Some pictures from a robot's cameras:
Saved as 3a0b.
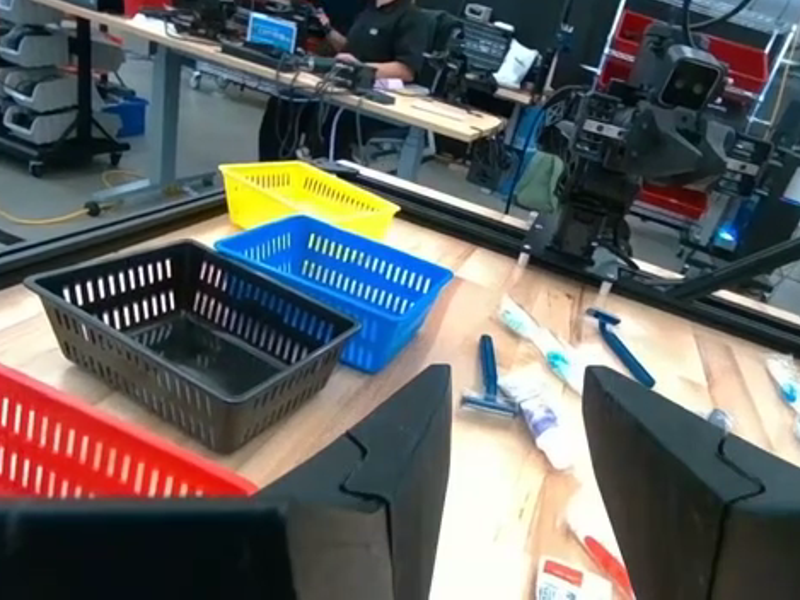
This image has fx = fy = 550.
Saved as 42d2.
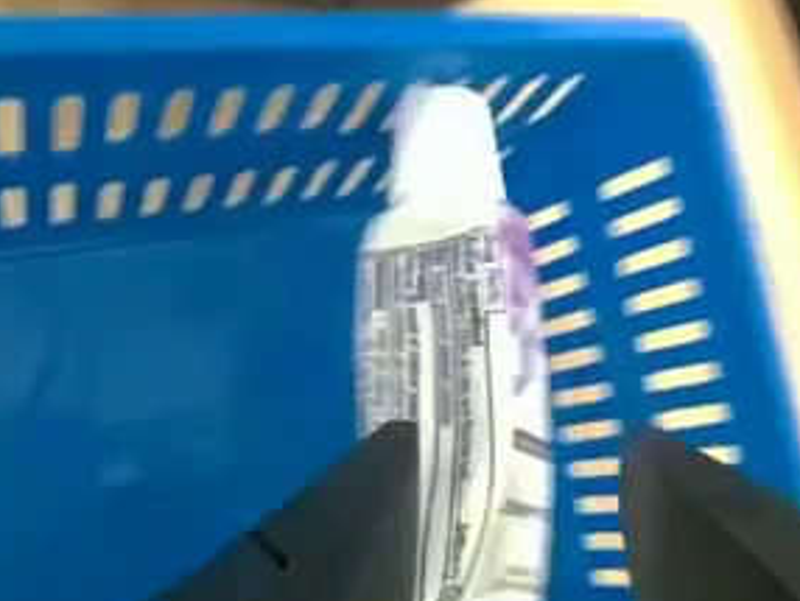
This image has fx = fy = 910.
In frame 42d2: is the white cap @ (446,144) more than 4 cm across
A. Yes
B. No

B

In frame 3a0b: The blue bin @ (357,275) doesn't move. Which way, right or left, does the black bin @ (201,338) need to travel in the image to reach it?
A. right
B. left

A

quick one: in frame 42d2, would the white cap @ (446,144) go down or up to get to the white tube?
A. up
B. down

B

